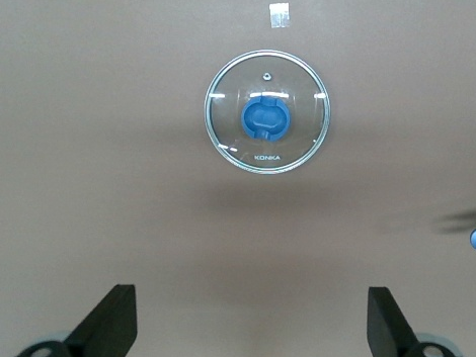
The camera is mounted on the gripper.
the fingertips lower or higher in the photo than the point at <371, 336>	higher
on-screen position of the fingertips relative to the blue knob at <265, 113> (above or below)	below
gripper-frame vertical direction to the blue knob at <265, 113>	up
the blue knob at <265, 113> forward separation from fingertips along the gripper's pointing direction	330 mm
